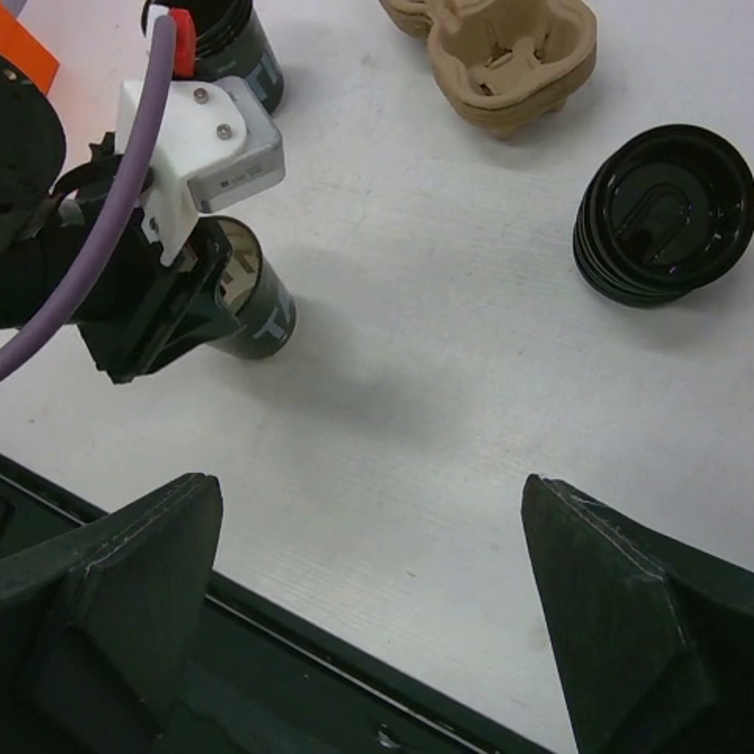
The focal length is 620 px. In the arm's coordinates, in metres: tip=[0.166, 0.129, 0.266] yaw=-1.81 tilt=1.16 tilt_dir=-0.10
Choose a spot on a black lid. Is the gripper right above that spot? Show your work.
Black lid: at (666, 219)
Where the gripper would land: (491, 511)
Gap right in the image ≈ 0.115 m
Gap up in the image ≈ 0.158 m
Image right, in the arm's axes = (cos(yaw), sin(yaw)) = (cos(-1.81), sin(-1.81)) = (-0.237, -0.972)
Image up, in the arm's axes = (-sin(yaw), cos(yaw)) = (0.972, -0.237)
Move = gap right · image right + gap up · image up = 0.115 · (-0.237, -0.972) + 0.158 · (0.972, -0.237) = (0.126, -0.149) m
Target = tip + move = (0.166, 0.129) + (0.126, -0.149) = (0.292, -0.020) m
Length of the move = √(0.126² + (-0.149)²) = 0.195 m
Lined up (within 0.02 m)? 0.195 ≥ 0.02, so no
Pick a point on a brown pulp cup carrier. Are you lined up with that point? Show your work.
Brown pulp cup carrier: at (509, 58)
Where the gripper would land: (491, 511)
Gap right in the image ≈ 0.033 m
Gap up in the image ≈ 0.336 m
Image right, in the arm's axes = (cos(yaw), sin(yaw)) = (cos(-1.81), sin(-1.81)) = (-0.237, -0.972)
Image up, in the arm's axes = (-sin(yaw), cos(yaw)) = (0.972, -0.237)
Move = gap right · image right + gap up · image up = 0.033 · (-0.237, -0.972) + 0.336 · (0.972, -0.237) = (0.319, -0.112) m
Target = tip + move = (0.166, 0.129) + (0.319, -0.112) = (0.485, 0.017) m
Length of the move = √(0.319² + (-0.112)²) = 0.338 m
Lined up (within 0.02 m)? 0.338 ≥ 0.02, so no
